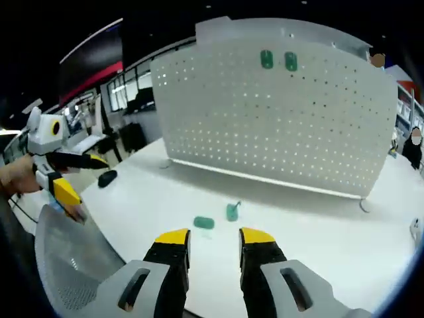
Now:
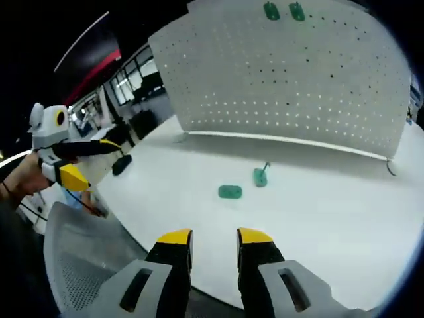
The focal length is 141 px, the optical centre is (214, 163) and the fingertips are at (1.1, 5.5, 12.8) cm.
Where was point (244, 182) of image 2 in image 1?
[217, 215]
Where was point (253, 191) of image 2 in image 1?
[224, 224]
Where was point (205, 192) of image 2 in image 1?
[181, 220]
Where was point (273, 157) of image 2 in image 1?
[246, 194]
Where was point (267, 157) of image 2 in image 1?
[240, 193]
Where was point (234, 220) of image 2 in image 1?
[207, 249]
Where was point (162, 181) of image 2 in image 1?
[144, 203]
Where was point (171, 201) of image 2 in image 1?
[150, 224]
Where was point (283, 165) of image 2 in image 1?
[254, 202]
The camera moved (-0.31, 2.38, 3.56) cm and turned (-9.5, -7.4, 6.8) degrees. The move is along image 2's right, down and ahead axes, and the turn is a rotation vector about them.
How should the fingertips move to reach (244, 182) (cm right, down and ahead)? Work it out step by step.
Match in image 1: (217, 215)
Lens distortion: small
Without the rotation = (217, 215) rotated by (9.5, 7.4, -6.8) degrees = (239, 189)
Shift in y = 189 - 182 = 7 px, too small to triangulate
Estimated depth ≈ 26.7 cm
Right of the camera = (x - centre x) × depth / focal length = (244 - 214) × 26.7 / 141 = 5.7 cm
Down from the camera = (y - centre y) × depth / focal length = (182 - 163) × 26.7 / 141 = 3.6 cm
From the fingertips = (right, down, depth) - fingertips = (5.7, 3.6, 26.7) - (1.1, 5.5, 12.8) = (4.6, -1.9, 13.9) cm
Would the fingertips close on that exact spot? no
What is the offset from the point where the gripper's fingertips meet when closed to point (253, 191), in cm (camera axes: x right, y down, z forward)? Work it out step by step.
Match in image 1: (224, 224)
Lens distortion: small
Without the rotation = (224, 224) rotated by (9.5, 7.4, -6.8) degrees = (247, 196)
Shift in x = 247 - 253 = -6 px, too small to triangulate
Estimated depth ≈ 24.6 cm
Right of the camera ≈ 7.1 cm
Down from the camera ≈ 5.1 cm
From the fingertips = (right, down, depth) - fingertips = (7.1, 5.1, 24.6) - (1.1, 5.5, 12.8) = (6.0, -0.4, 11.8) cm
Would the fingertips close on that exact spot? no
